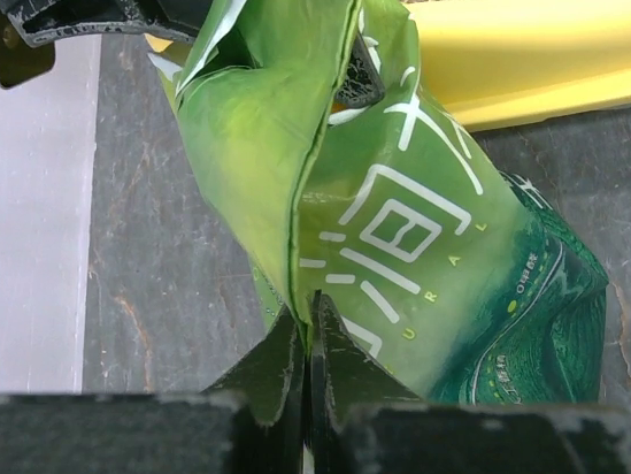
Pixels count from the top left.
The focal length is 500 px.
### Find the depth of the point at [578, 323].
23.2 cm

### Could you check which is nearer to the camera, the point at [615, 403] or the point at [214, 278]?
The point at [615, 403]

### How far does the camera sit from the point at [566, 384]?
22.9 cm

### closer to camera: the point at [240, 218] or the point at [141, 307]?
The point at [240, 218]

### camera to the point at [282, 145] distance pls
11.7 cm

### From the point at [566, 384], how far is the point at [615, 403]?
6.3 cm

